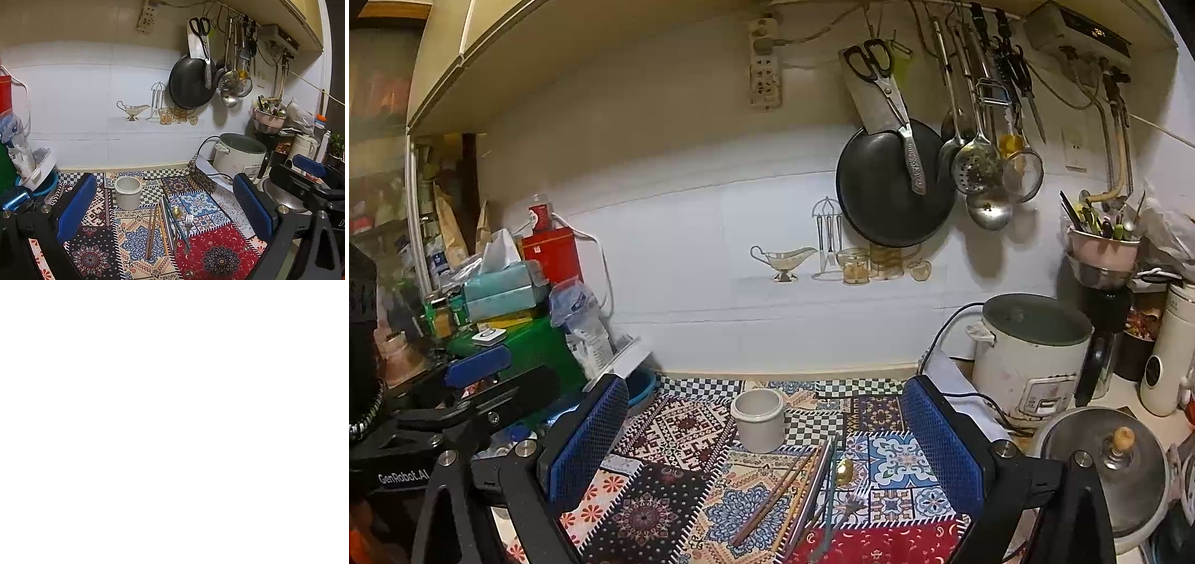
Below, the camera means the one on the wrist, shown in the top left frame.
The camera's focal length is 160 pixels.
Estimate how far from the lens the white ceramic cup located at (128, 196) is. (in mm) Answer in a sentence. From the viewpoint of this photo, the white ceramic cup located at (128, 196) is 479 millimetres away.
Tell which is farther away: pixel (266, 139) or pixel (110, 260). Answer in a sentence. Ranking pixel (266, 139) and pixel (110, 260) by depth, the farther comes out as pixel (266, 139).
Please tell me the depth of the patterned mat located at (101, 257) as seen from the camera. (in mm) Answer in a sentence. From the look of it, the patterned mat located at (101, 257) is 317 millimetres from the camera.
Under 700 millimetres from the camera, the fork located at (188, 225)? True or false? True
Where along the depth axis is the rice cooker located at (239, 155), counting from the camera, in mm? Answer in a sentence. The camera sees the rice cooker located at (239, 155) at a depth of 650 millimetres.
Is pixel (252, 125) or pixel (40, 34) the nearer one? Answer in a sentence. Comparing pixel (252, 125) and pixel (40, 34), the smaller distance from the camera belongs to pixel (40, 34).
